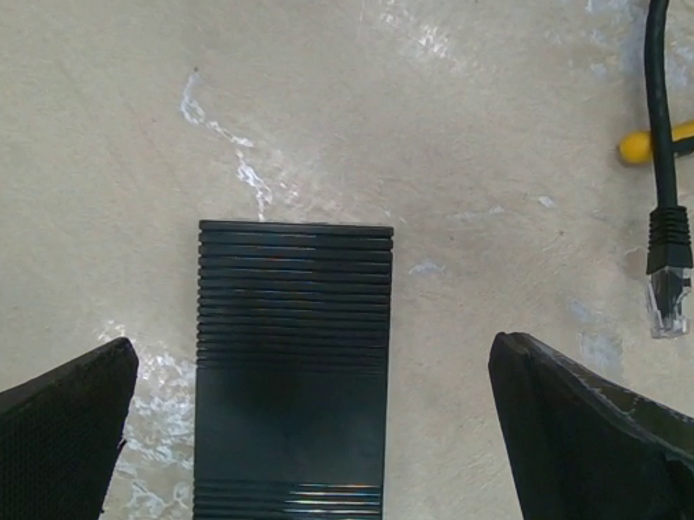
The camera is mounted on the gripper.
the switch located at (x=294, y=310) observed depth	8in
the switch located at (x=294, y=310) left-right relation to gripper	Left
